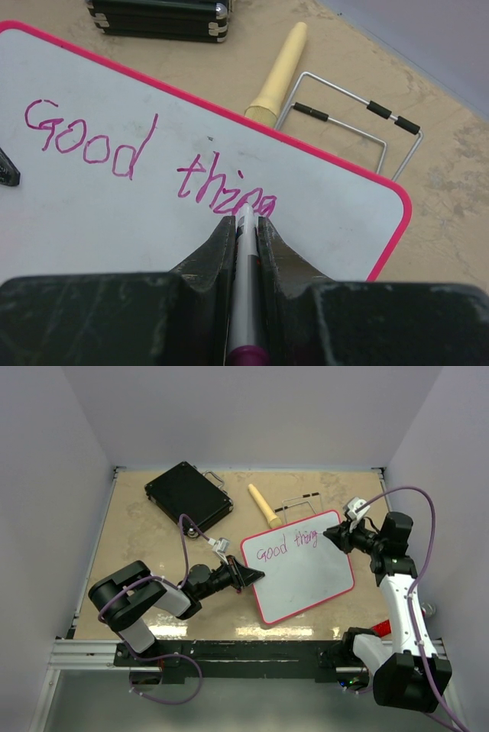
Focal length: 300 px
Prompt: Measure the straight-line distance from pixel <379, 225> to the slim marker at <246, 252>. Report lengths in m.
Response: 0.128 m

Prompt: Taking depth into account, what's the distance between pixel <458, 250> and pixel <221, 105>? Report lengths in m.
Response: 0.370 m

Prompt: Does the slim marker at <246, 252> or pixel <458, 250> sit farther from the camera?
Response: Pixel <458, 250>

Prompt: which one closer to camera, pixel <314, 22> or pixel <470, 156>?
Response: Pixel <470, 156>

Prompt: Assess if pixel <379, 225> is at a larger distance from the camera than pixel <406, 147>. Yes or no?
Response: No

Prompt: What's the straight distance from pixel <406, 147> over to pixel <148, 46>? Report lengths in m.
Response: 0.422 m

